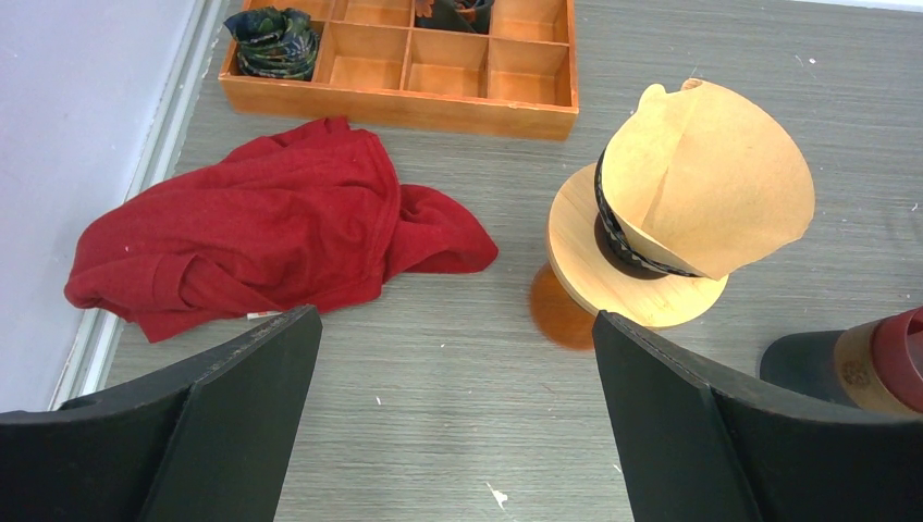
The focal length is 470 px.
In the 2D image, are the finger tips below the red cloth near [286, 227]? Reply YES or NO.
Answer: YES.
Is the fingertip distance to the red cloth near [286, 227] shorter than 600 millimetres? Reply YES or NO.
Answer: YES.
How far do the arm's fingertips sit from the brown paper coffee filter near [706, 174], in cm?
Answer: 20.1 centimetres.
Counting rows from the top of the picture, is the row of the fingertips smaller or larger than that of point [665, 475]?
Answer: Smaller.
